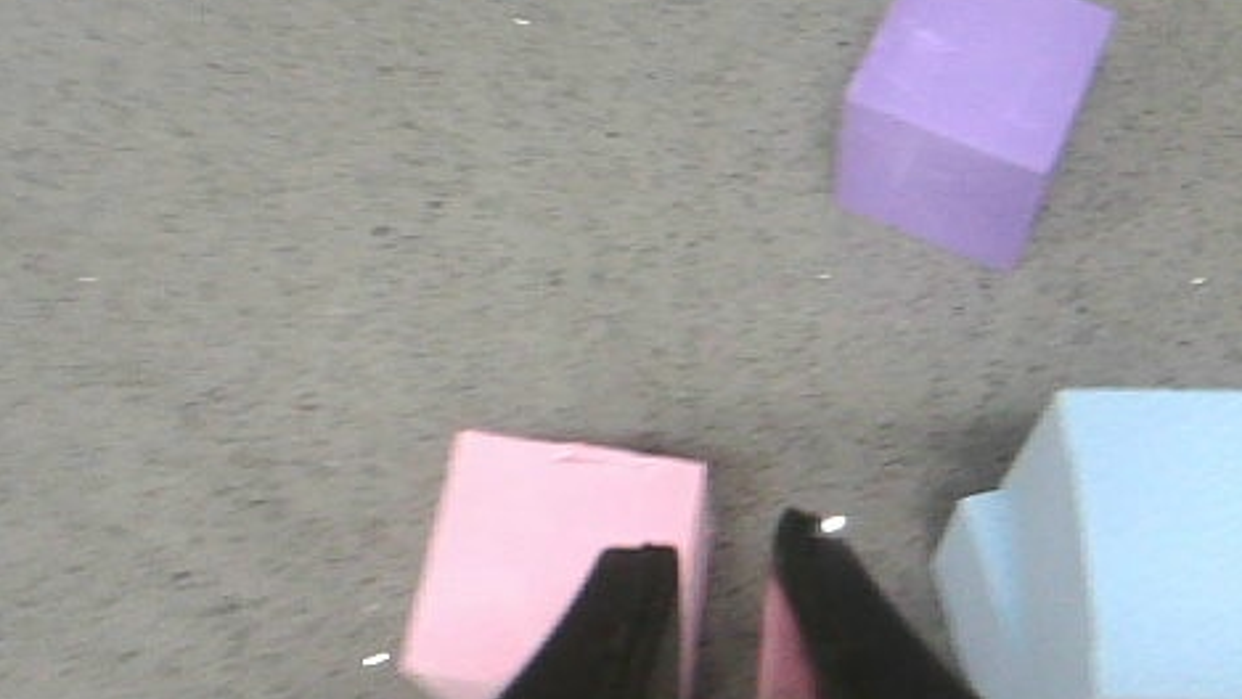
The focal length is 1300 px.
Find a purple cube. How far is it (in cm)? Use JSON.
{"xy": [970, 80], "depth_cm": 35.9}
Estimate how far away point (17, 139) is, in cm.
42.9
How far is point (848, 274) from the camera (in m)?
0.402
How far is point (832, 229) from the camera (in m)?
0.409
